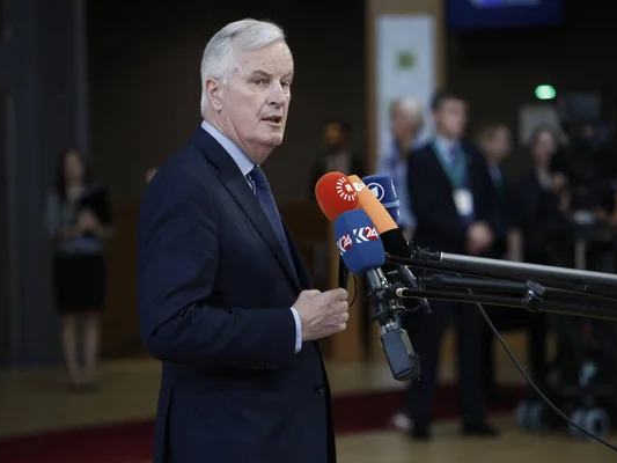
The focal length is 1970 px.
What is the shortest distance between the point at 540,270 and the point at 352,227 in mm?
345

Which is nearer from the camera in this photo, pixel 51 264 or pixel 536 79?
pixel 51 264

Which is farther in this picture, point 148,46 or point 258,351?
point 148,46

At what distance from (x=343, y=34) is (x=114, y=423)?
34.0ft

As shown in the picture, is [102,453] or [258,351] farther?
[102,453]

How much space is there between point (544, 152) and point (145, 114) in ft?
30.2

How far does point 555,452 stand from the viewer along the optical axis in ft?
32.0

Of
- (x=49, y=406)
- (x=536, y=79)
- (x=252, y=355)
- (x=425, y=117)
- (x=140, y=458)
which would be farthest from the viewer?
(x=536, y=79)

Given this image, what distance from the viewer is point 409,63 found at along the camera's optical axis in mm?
15425

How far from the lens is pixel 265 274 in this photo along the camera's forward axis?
3.87 m

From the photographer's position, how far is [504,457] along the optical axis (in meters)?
9.46

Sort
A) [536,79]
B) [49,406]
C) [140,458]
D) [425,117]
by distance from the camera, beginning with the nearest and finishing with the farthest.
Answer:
[140,458] < [49,406] < [425,117] < [536,79]

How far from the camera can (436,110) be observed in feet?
34.2

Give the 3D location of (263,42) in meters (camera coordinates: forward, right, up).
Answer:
(3.94, -0.09, 0.38)

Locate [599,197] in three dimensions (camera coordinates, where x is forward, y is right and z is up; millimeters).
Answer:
(10350, 1527, 179)

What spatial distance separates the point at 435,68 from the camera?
1544 cm

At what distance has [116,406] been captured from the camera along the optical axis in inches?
485

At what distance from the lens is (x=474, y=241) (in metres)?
10.2

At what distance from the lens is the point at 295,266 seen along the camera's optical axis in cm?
417

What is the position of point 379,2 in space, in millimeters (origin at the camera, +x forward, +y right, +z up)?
(15379, 551, 1784)

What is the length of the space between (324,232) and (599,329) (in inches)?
212

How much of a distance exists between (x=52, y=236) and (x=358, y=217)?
32.4 ft

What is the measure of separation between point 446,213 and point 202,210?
21.0 feet
